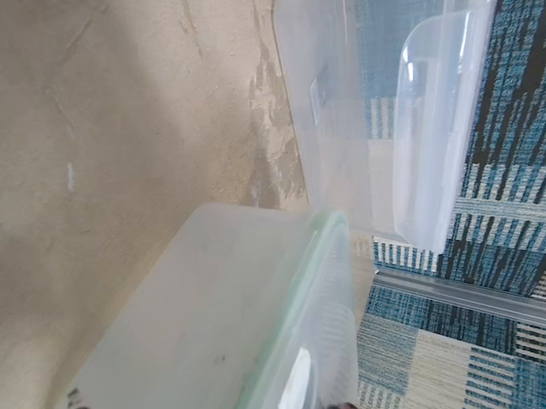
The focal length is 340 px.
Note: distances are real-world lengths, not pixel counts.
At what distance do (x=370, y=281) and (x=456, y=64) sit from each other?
0.595 metres

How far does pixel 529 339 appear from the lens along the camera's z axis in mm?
671

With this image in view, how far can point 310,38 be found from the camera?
0.869ft

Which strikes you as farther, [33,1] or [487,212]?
[487,212]

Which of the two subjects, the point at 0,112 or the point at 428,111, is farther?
the point at 428,111

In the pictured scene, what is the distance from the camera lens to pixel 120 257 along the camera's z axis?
12.9cm

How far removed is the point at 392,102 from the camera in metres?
0.214

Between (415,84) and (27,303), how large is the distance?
20.6 cm

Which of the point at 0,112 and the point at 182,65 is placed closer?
the point at 0,112

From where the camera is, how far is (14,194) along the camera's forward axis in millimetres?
90

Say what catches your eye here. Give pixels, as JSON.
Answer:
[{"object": "white valve", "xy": [298, 396]}]

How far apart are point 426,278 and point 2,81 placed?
78.9 centimetres

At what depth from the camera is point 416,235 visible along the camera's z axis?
0.276 m

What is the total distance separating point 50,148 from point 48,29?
34 mm

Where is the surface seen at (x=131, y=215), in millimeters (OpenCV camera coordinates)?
(-59, 4, 132)

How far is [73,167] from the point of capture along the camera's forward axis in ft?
0.352

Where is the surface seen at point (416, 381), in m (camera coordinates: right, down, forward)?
(0.257, 0.309, 0.664)

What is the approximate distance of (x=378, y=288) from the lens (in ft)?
2.577
